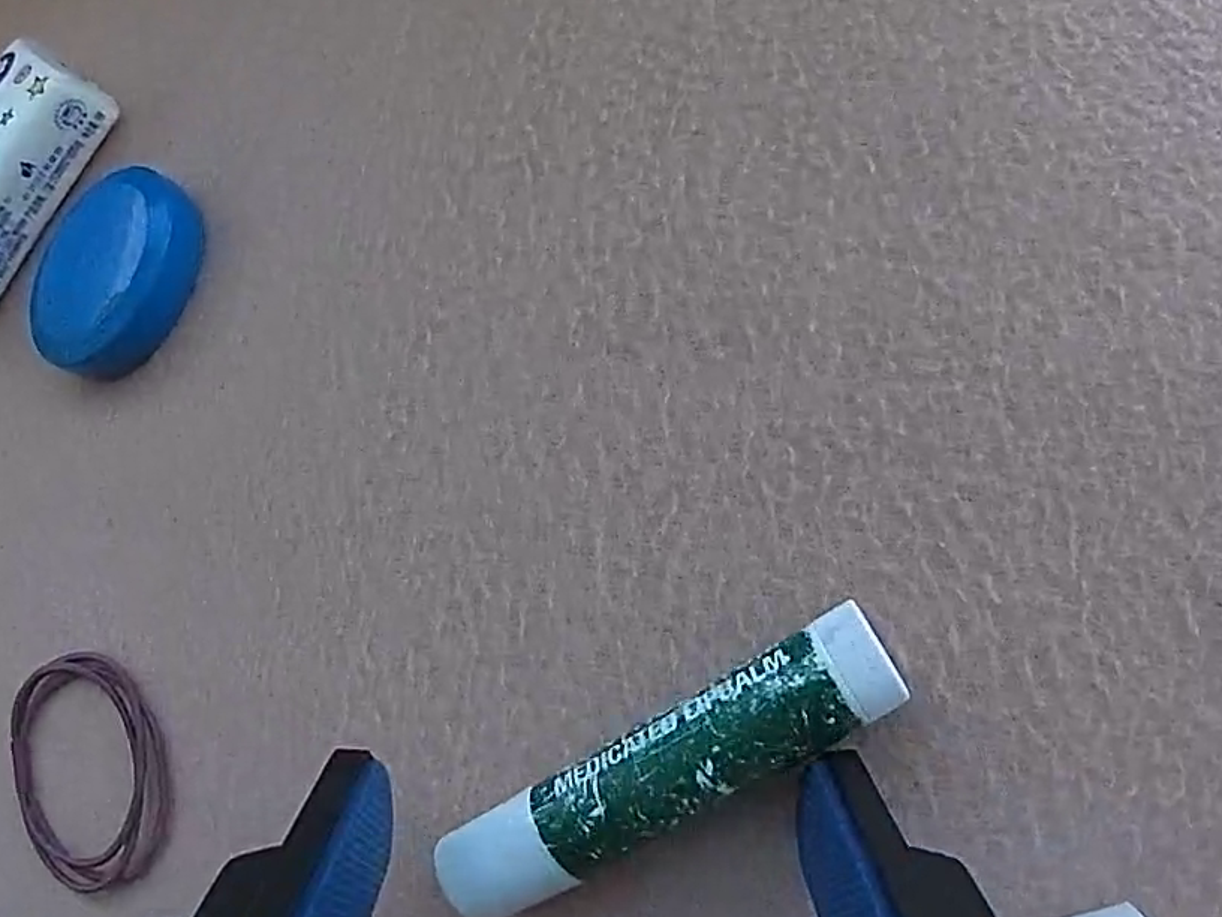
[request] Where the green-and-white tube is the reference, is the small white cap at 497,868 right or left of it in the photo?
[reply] left
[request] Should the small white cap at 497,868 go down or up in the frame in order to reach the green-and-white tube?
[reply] up
